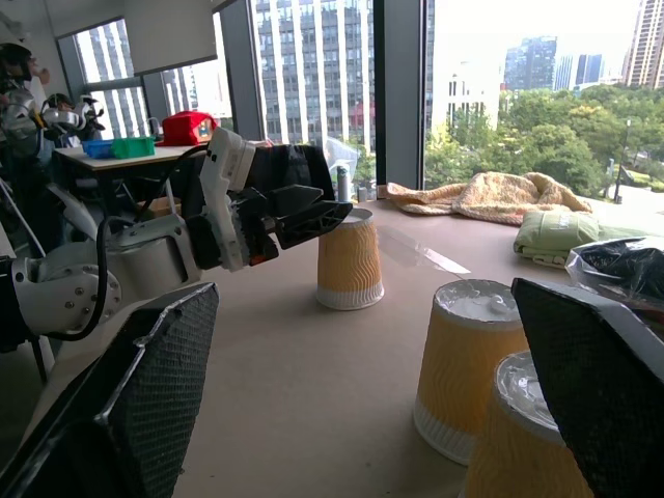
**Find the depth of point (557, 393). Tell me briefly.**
Looking through the camera, point (557, 393) is about 3.3 in away.

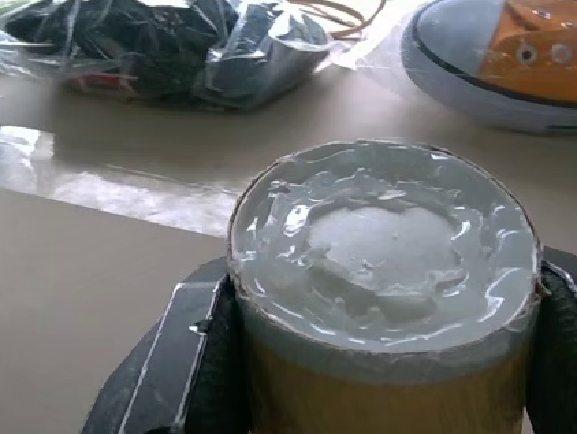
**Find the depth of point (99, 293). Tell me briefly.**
Looking through the camera, point (99, 293) is about 6.9 in away.

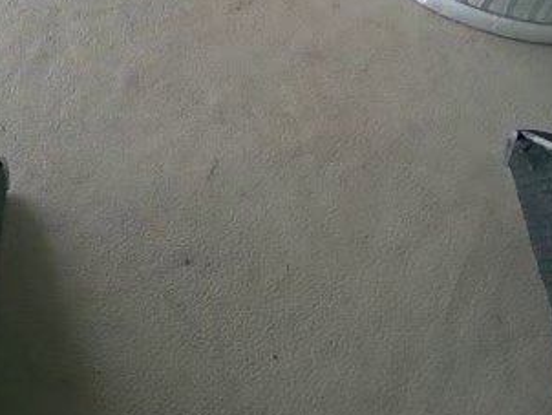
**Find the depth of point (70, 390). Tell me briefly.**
Looking through the camera, point (70, 390) is about 3.5 in away.

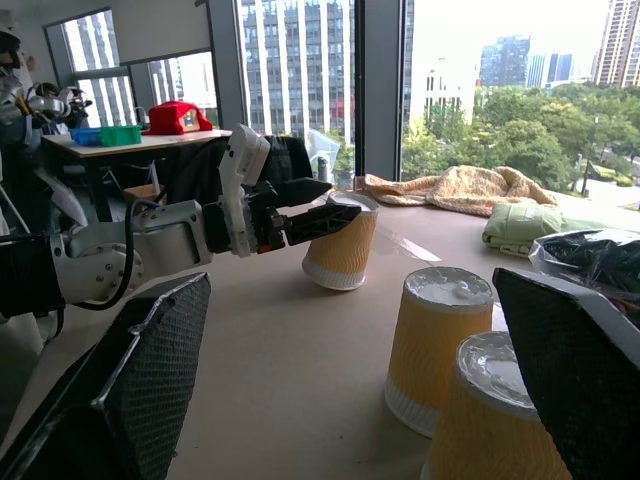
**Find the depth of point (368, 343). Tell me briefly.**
Looking through the camera, point (368, 343) is about 12.9 in away.

